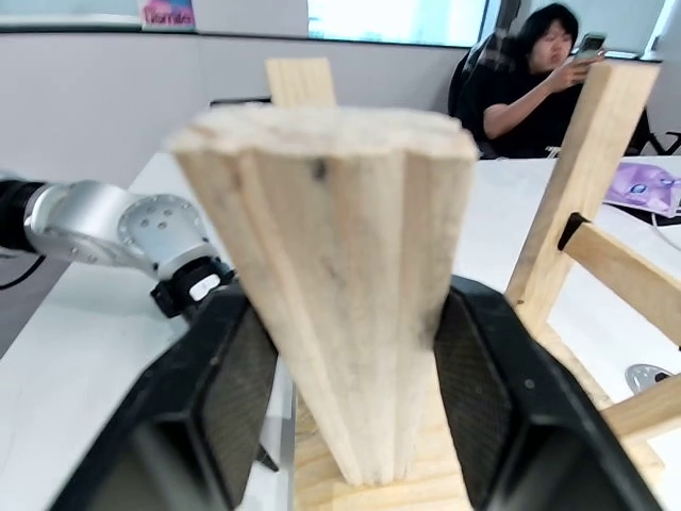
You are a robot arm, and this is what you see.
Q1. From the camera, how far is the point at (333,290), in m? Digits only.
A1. 0.068

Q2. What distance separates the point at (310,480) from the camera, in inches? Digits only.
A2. 7.6

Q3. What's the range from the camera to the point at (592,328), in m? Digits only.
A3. 0.314

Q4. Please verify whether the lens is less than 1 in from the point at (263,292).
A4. No

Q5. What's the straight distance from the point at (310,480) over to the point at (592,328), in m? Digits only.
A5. 0.295

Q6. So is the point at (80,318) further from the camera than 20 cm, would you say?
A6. Yes

